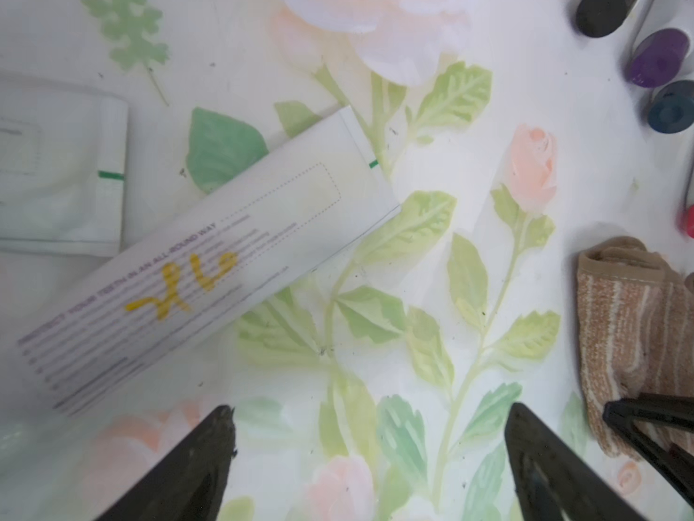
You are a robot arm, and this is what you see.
[INFO] the striped brown towel at [654, 345] left-right offset: Right: 6.8 inches
